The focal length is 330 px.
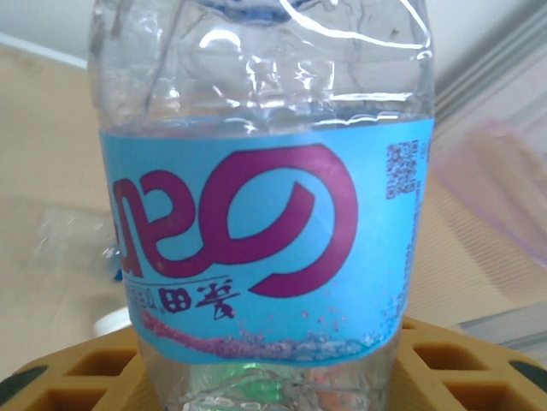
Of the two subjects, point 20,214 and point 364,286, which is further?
point 20,214

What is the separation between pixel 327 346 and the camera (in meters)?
0.053

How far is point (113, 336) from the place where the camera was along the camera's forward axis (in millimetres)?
77

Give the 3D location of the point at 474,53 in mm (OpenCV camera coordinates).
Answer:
(493, -360, 793)

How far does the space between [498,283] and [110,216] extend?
1.555ft

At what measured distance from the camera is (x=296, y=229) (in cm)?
4.8

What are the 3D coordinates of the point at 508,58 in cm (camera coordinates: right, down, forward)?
(53.1, -32.2, 73.6)

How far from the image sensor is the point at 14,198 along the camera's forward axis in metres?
0.339

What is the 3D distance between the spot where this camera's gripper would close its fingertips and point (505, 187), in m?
0.388

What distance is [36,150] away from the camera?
0.381m

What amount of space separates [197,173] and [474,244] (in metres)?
0.450

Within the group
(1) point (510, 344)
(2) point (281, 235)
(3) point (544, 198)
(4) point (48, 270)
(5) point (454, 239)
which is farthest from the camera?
(1) point (510, 344)

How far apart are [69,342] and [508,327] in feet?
2.627

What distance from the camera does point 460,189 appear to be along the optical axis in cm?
41.6

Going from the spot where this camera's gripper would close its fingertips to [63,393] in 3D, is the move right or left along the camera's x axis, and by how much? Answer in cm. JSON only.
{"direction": "left", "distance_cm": 3.7}

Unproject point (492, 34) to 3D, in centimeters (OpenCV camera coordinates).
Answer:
(51.7, -39.1, 76.5)

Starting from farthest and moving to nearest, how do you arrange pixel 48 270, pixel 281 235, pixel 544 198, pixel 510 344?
pixel 510 344, pixel 544 198, pixel 48 270, pixel 281 235

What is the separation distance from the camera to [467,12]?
70.7 cm

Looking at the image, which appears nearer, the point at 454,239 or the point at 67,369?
the point at 67,369

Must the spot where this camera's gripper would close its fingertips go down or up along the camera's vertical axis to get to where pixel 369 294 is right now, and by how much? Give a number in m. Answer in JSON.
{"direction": "up", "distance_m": 0.019}

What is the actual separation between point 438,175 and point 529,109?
450 millimetres

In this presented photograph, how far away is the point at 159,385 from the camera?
60mm

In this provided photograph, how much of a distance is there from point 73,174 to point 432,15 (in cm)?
73.8

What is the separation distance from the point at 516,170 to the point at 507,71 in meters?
0.526

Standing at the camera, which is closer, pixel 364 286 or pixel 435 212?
pixel 364 286

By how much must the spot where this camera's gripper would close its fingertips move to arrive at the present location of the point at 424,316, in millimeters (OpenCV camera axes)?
(225, 131, 390)

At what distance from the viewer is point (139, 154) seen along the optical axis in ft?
0.156
